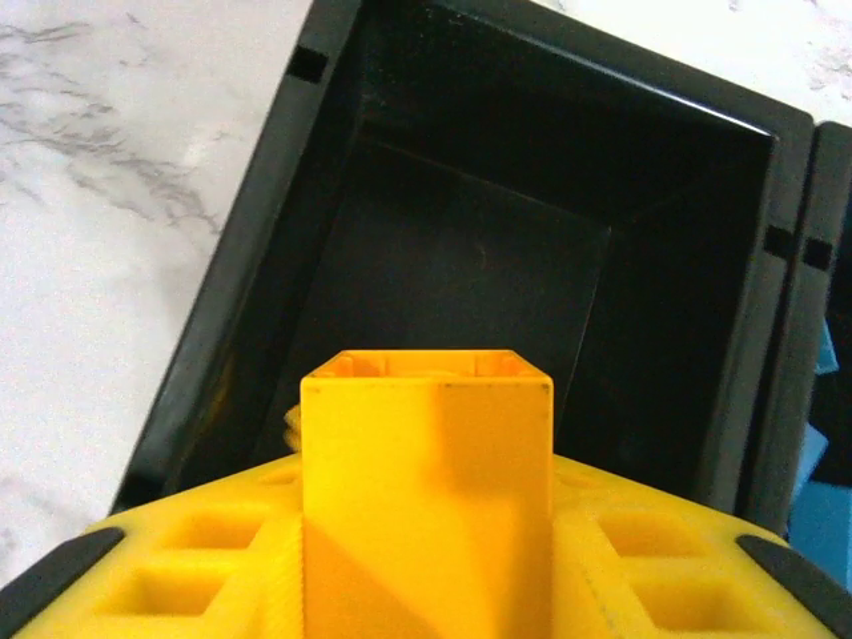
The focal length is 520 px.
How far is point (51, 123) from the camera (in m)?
0.175
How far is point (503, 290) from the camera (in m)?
0.188
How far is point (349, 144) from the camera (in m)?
0.168
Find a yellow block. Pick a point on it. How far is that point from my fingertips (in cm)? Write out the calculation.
Where the fingertips would meet: pixel (429, 479), depth: about 9.5 cm
Yellow block: pixel (427, 445), depth: about 6.7 cm
Forward = object depth - fingertip depth = 6.7 - 9.5 = -2.8 cm
Right of the fingertips: about 0.0 cm
Down from the fingertips: about -1.3 cm
Distance = sqrt(forward^2 + right^2 + down^2) = sqrt((-2.8)^2 + 0.0^2 + (-1.3)^2) = 3.1 cm
